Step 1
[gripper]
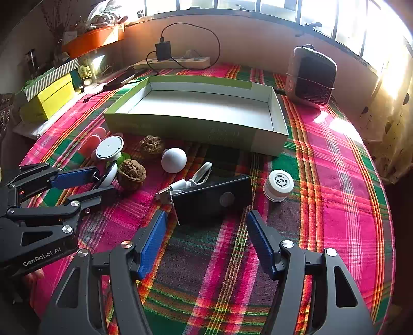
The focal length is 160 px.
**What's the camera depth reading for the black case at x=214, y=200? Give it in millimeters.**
I'd estimate 121 mm.

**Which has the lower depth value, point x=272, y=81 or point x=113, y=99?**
Point x=113, y=99.

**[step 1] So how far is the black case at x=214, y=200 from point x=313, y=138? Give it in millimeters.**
It's about 204 mm.

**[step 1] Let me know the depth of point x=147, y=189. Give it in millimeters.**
Close to 150 mm.

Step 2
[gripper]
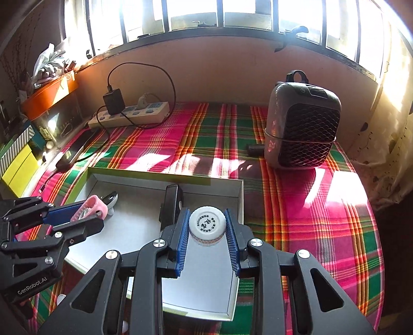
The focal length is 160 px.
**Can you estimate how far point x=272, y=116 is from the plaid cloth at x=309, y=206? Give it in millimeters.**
Close to 134 mm.

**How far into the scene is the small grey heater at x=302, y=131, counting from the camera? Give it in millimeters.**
I'd say 170 mm.

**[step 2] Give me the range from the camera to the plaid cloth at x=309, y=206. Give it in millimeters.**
The plaid cloth at x=309, y=206 sits about 183 mm away.

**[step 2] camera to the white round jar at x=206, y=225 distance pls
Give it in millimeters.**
About 104 mm.

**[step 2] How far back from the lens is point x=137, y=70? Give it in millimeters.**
Maybe 362 mm.

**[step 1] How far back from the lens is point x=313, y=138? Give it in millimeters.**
Maybe 210 mm.

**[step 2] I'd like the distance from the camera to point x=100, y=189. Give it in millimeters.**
It's 220 mm away.

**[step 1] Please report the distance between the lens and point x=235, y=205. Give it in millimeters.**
It's roughly 127 mm from the lens.

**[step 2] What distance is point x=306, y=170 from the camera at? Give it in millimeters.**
Estimated at 229 mm.

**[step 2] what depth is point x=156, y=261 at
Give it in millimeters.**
Point x=156, y=261 sits about 66 mm away.

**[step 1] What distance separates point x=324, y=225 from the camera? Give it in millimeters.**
Roughly 124 mm from the viewpoint.

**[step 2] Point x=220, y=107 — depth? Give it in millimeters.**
That's 393 mm.

